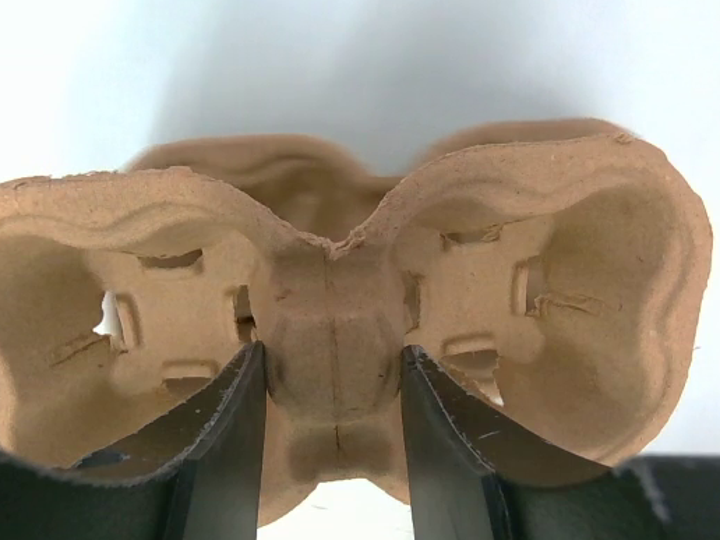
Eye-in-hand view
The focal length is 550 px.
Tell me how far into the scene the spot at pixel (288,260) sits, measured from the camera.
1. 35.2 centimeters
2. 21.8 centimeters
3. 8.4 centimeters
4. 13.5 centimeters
4
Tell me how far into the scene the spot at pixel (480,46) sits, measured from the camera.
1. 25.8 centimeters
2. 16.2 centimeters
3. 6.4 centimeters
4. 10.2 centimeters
1
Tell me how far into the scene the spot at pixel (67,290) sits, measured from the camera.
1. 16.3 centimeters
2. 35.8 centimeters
1
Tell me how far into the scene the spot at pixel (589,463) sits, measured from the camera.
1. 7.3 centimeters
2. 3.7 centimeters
1
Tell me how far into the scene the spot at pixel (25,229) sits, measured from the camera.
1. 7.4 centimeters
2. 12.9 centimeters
2
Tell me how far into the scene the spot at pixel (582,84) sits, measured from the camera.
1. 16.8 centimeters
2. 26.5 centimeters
2
